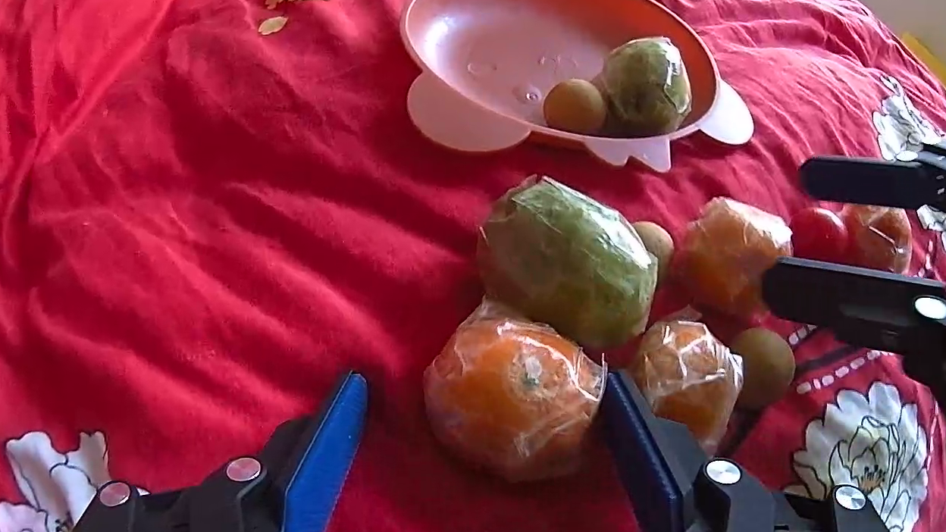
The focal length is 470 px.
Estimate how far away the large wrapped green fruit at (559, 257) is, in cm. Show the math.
Physical size ≈ 5.2 cm
Edges: (486, 217), (650, 307)
Apparent size = √((650 - 486)² + (307 - 217)²) = 187 px
Distance from the camera = focal length × physical size / apparent size = 470 × 5.2 / 187 = 13.1 cm
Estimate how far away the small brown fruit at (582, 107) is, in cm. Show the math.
Physical size ≈ 2.5 cm
Edges: (544, 99), (606, 112)
Apparent size = √((606 - 544)² + (112 - 99)²) = 63 px
Distance from the camera = focal length × physical size / apparent size = 470 × 2.5 / 63 = 18.7 cm
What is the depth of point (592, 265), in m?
0.119
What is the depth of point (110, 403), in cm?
9.4
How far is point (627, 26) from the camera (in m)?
0.226
